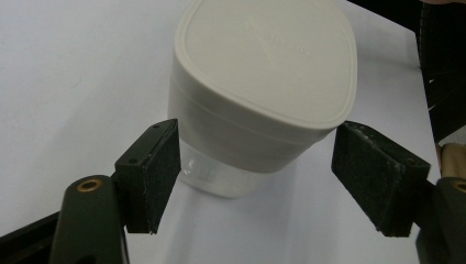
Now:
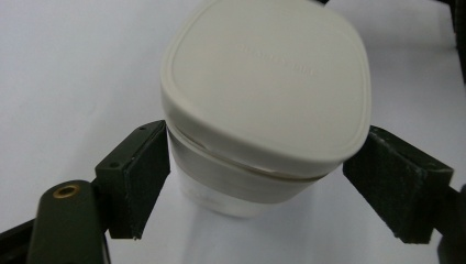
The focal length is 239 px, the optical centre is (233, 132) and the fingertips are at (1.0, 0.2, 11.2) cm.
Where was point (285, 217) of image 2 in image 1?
[266, 202]
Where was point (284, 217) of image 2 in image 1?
[265, 202]
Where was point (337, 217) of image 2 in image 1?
[314, 207]
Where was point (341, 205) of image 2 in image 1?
[318, 196]
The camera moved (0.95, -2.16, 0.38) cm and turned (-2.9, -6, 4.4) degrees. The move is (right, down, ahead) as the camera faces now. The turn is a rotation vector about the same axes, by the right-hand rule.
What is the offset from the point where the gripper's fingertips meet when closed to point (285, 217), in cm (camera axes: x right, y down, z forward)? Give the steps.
Same point in image 1: (266, 202)
Lens distortion: small
With the camera's turn undone = (266, 202) rotated by (2.9, 6, -4.4) degrees = (296, 187)
Parallax in y = 187 - 217 = -30 px
Pixels from centre = 187 - 132 = 55 px
Depth = (focal length × move down - pixels from centre × move ahead) / parallax = (239 × (-2.16) - 55 × 0.38) / (-30) = (-516.24 - 20.9) / (-30) = -537.14 / (-30) = 17.9 cm
Right of the camera = (x - centre x) × depth / focal length = (285 - 233) × 17.9 / 239 = 3.9 cm
Down from the camera = (y - centre y) × depth / focal length = (217 - 132) × 17.9 / 239 = 6.4 cm
Offset = (right, down, depth) - fingertips = (3.9, 6.4, 17.9) - (1.0, 0.2, 11.2) = (2.9, 6.2, 6.7) cm
Would closing now pinch that exact spot? no
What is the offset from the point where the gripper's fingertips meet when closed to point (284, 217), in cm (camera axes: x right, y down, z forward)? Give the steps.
Same point in image 1: (265, 202)
Lens distortion: small
With the camera's turn undone = (265, 202) rotated by (2.9, 6, -4.4) degrees = (295, 187)
Parallax in y = 187 - 217 = -30 px
Pixels from centre = 187 - 132 = 55 px
Depth = (focal length × move down - pixels from centre × move ahead) / parallax = (239 × (-2.16) - 55 × 0.38) / (-30) = (-516.24 - 20.9) / (-30) = -537.14 / (-30) = 17.9 cm
Right of the camera = (x - centre x) × depth / focal length = (284 - 233) × 17.9 / 239 = 3.8 cm
Down from the camera = (y - centre y) × depth / focal length = (217 - 132) × 17.9 / 239 = 6.4 cm
Offset = (right, down, depth) - fingertips = (3.8, 6.4, 17.9) - (1.0, 0.2, 11.2) = (2.8, 6.2, 6.7) cm
Would closing now pinch that exact spot? no
